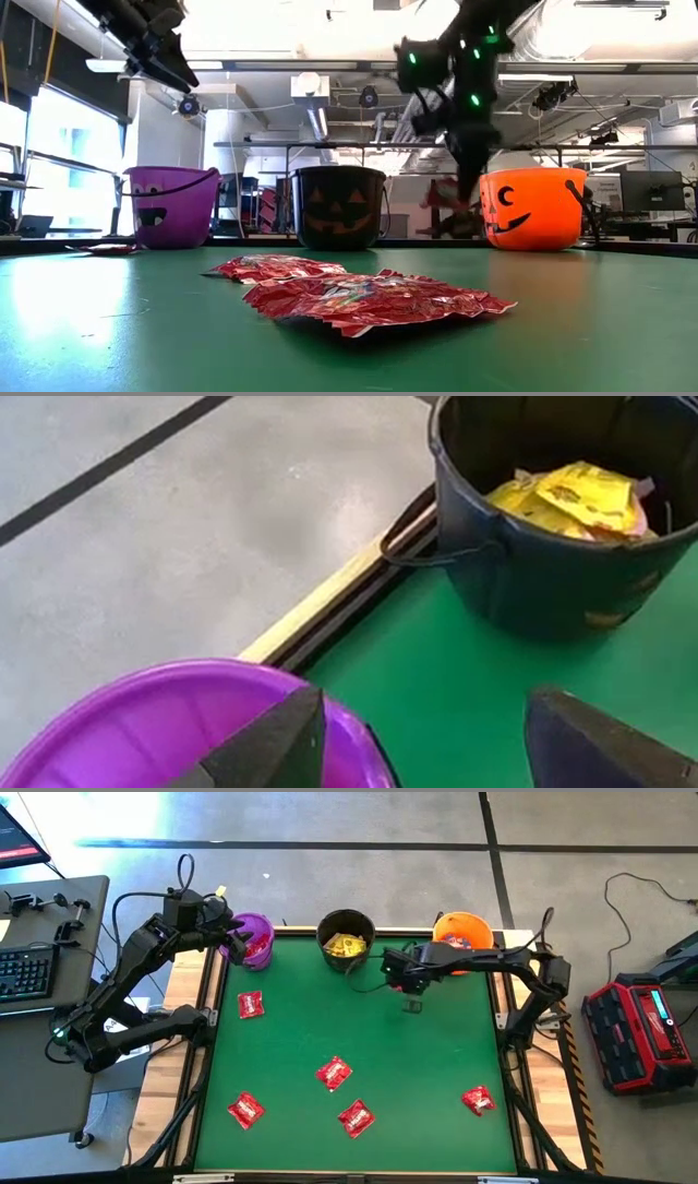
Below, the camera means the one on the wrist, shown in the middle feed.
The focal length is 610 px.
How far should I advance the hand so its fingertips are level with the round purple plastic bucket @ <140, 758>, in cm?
Around 15.0cm to go.
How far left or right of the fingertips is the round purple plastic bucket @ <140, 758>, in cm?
Around 12.4cm left.
